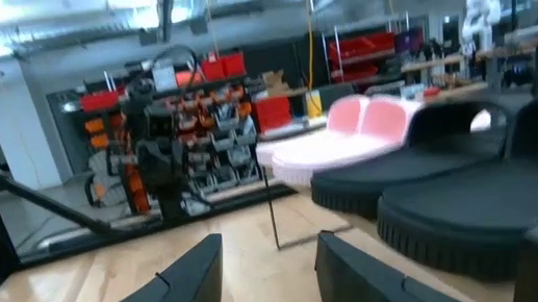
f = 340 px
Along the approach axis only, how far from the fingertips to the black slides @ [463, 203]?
62 mm along the approach axis.

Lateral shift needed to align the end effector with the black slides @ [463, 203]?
Probably 106 mm right.

